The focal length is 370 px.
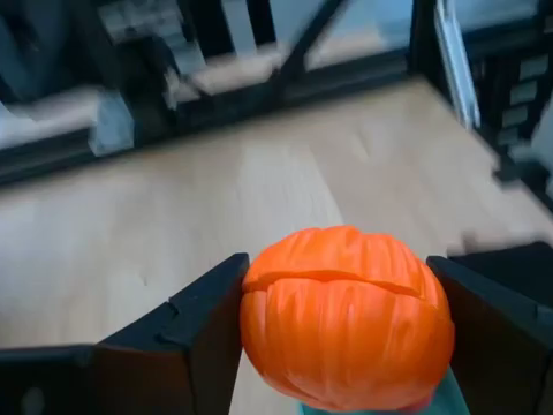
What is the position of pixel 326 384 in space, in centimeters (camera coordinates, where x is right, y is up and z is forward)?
(1.0, -3.5, 7.3)

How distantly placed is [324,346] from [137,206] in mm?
396

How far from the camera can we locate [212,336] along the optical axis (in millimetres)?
75

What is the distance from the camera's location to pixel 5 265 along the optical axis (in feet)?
1.34

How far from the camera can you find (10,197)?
0.48 m

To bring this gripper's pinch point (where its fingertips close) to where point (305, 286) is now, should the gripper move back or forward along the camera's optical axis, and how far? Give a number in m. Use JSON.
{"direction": "back", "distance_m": 0.031}

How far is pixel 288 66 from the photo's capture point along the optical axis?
46.0cm

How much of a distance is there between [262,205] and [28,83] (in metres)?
0.24

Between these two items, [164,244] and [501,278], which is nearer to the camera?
[501,278]

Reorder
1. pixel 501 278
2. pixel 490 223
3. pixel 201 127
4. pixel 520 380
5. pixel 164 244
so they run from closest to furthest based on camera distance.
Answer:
pixel 520 380
pixel 501 278
pixel 490 223
pixel 164 244
pixel 201 127

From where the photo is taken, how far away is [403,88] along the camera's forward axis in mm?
488

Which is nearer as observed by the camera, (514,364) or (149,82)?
(514,364)

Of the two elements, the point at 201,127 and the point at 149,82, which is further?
the point at 201,127

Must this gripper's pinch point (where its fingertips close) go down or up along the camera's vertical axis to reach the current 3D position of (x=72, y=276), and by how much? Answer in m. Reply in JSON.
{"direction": "down", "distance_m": 0.048}

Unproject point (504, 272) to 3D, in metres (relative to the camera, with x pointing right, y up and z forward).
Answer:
(0.176, -0.050, 0.271)

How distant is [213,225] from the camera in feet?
1.29

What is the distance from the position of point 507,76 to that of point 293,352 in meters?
0.59

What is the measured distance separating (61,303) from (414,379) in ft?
1.23

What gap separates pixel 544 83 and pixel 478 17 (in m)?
0.14

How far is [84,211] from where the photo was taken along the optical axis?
0.44 meters

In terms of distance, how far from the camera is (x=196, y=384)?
0.07m

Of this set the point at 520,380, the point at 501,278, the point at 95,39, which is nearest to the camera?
the point at 520,380

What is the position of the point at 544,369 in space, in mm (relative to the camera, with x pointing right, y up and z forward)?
(46, -28, 59)

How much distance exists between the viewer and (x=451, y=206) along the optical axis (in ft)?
1.16

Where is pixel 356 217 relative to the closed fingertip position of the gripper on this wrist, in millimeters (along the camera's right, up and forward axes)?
(60, 10, 259)

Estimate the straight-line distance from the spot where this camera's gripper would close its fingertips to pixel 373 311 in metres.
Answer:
0.04

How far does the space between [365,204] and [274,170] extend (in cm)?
11.5
